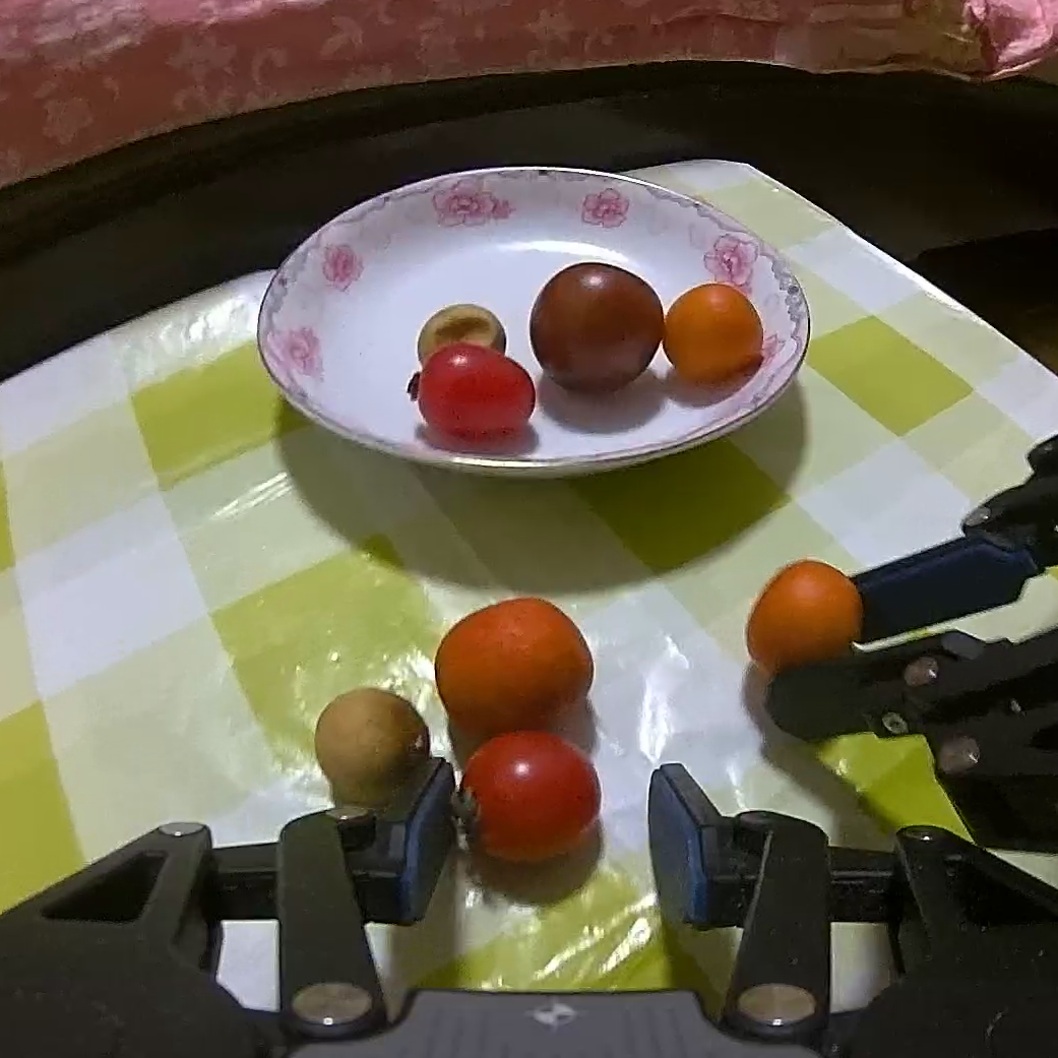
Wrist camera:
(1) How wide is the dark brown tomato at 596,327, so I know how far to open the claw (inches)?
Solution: About 1.6 inches across.
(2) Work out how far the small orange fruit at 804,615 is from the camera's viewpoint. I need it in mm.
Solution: About 162 millimeters from the camera.
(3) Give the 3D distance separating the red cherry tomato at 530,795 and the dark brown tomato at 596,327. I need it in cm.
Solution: The distance is about 14.3 centimeters.
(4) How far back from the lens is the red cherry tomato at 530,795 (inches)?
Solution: Its depth is about 5.4 inches.
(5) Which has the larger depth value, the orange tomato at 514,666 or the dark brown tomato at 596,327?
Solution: The dark brown tomato sits farther back.
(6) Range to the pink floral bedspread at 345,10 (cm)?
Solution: The camera is 23.3 centimeters from the pink floral bedspread at 345,10.
